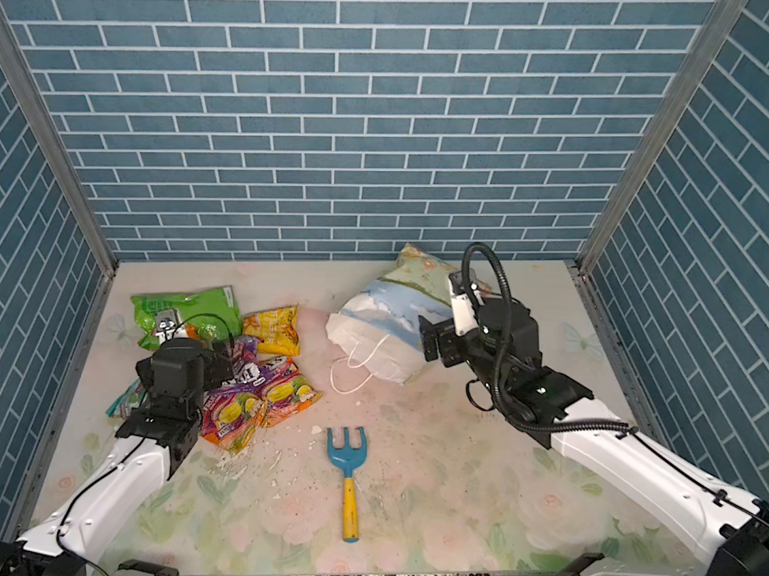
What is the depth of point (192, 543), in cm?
82.7
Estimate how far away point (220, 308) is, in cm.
110.2
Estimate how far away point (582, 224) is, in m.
1.198
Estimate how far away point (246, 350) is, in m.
0.974
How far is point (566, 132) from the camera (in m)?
1.015
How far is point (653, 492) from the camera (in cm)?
47.7
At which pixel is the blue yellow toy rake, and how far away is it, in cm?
(348, 458), 89.8 cm
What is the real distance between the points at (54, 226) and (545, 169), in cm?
106.0
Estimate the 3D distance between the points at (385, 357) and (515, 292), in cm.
38.8
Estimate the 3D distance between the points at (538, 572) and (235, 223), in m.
0.938
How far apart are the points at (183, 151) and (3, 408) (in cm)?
59.8
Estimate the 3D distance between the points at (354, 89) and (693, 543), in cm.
84.5
